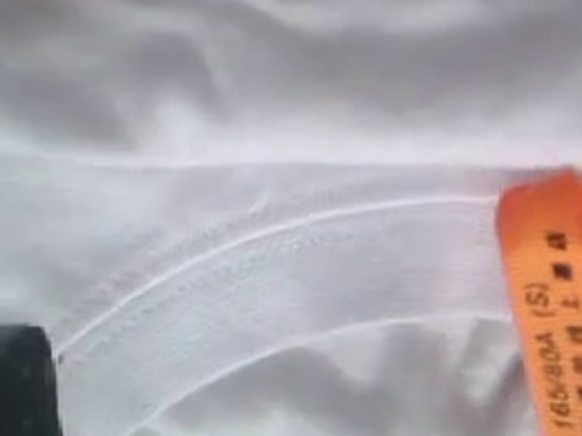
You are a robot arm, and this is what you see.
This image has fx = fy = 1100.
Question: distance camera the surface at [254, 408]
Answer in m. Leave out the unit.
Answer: 0.184

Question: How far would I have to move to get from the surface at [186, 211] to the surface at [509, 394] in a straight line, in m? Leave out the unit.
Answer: 0.059

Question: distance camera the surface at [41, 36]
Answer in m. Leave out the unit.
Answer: 0.171

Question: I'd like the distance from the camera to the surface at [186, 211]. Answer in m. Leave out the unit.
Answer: 0.180

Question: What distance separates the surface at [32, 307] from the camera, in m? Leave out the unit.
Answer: 0.188

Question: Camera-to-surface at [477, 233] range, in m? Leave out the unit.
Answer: 0.172

